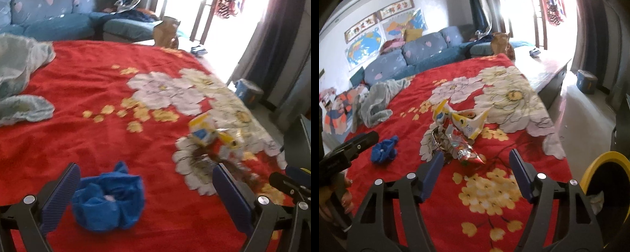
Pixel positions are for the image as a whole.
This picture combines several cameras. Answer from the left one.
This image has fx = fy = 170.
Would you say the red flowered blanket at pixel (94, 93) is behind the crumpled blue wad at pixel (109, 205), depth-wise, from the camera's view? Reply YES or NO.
YES.
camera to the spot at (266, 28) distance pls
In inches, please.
52.8 in.
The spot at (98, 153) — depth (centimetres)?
19.1 cm.
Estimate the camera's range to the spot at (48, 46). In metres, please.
0.335 m.
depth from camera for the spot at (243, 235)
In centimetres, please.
15.0 cm.
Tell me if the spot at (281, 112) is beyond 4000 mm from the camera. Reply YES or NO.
NO.
